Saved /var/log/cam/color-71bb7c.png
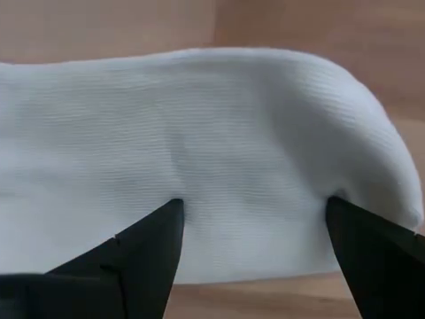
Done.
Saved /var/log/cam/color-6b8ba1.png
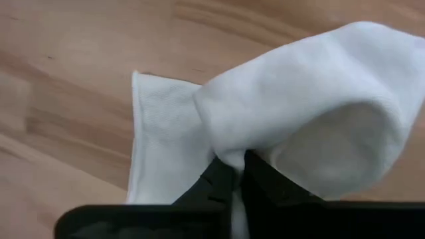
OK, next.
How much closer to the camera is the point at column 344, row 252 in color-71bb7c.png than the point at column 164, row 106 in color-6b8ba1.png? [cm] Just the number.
2.2
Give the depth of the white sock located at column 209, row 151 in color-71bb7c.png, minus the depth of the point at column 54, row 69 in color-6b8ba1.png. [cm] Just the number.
-2.0
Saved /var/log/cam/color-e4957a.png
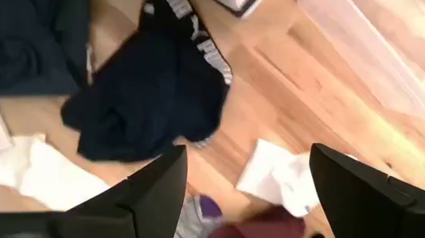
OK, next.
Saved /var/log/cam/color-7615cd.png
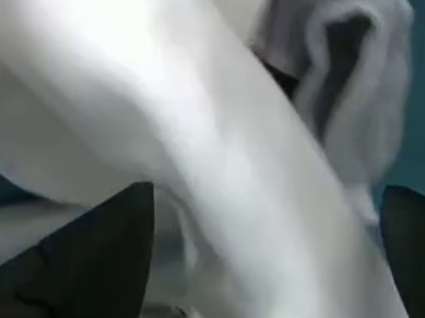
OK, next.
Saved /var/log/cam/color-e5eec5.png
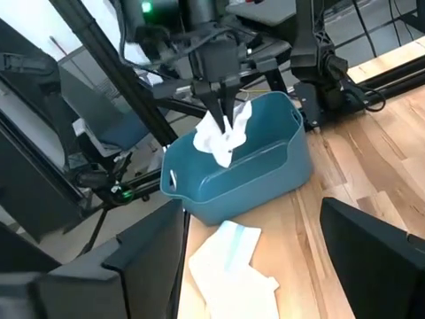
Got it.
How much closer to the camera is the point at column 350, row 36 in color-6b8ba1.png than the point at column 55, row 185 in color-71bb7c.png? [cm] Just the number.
2.4
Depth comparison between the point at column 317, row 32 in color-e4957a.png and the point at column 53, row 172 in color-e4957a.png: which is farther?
point at column 53, row 172 in color-e4957a.png
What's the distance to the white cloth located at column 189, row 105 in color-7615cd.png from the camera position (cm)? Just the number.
10.0
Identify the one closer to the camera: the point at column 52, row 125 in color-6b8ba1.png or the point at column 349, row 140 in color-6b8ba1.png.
point at column 349, row 140 in color-6b8ba1.png
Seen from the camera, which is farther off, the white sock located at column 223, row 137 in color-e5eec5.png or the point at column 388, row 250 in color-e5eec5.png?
white sock located at column 223, row 137 in color-e5eec5.png
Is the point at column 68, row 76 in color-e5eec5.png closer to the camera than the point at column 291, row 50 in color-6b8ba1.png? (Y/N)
N
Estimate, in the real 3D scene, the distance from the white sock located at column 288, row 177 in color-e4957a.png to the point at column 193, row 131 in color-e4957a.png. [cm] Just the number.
15.1
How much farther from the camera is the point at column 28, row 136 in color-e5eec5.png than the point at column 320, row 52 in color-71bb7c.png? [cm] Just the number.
231.2
